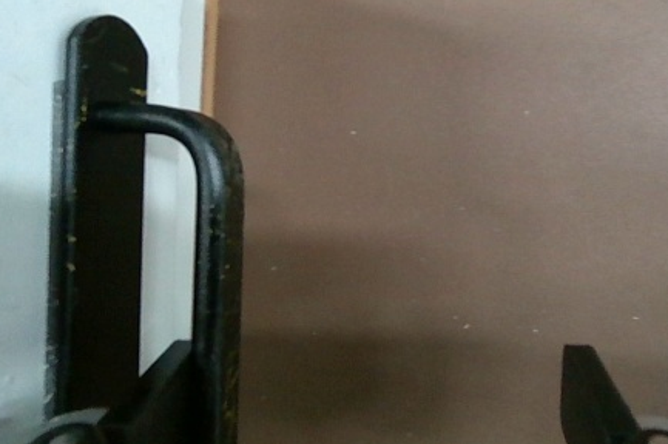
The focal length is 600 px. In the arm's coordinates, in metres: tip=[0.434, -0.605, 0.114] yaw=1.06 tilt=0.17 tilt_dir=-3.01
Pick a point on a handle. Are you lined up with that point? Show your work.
Handle: pixel (213, 287)
Going straight down, the gripper lands at: (429, 294)
Error right in the picture ~ -0.035 m
Error up in the picture ~ 0.031 m
Picture right, in the arm's axes = (cos(yaw), sin(yaw)) = (cos(1.06), sin(1.06)) = (0.489, 0.872)
Picture up, in the arm's axes = (-sin(yaw), cos(yaw)) = (-0.872, 0.489)
Move = error right * picture right + error up * picture up = -0.035 * (0.489, 0.872) + 0.031 * (-0.872, 0.489) = (-0.044, -0.015) m
Goal = tip + move = (0.434, -0.605) + (-0.044, -0.015) = (0.390, -0.620) m
Length of the move = sqrt((-0.044)**2 + (-0.015)**2) = 0.046 m
Lined up (within 0.02 m)? 0.046 >= 0.02, so no
